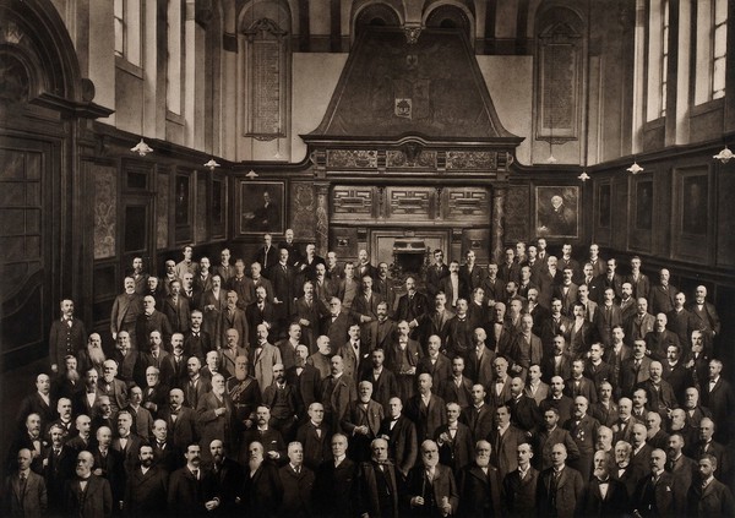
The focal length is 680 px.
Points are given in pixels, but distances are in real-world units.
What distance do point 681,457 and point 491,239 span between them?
167 inches

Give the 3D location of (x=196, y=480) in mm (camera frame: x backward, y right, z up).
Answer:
(-7336, -1839, -2386)

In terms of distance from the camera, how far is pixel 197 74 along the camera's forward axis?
1069 cm

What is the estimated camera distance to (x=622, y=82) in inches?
380

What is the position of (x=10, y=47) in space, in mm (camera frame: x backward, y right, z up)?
(-7270, -3808, 2260)

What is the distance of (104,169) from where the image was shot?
30.5ft

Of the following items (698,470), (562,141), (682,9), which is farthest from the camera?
(562,141)

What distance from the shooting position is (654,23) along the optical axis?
9117 millimetres

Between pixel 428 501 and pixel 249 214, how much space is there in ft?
17.6

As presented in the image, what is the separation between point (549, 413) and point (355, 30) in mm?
6353

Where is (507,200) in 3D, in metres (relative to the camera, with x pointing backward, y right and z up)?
(-10.43, 2.15, 0.90)

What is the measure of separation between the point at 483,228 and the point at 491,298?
118 centimetres

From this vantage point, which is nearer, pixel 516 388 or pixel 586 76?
pixel 516 388

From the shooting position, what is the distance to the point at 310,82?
10586mm

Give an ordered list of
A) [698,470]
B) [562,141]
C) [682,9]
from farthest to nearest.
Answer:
1. [562,141]
2. [682,9]
3. [698,470]

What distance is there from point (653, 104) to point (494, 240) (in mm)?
2917

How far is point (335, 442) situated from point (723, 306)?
4.79 metres

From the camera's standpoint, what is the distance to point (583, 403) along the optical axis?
7582 millimetres

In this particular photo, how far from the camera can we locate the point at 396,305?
1012 cm

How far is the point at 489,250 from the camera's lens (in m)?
10.6

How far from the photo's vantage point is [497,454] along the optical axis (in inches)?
298

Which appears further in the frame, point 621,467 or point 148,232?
point 148,232
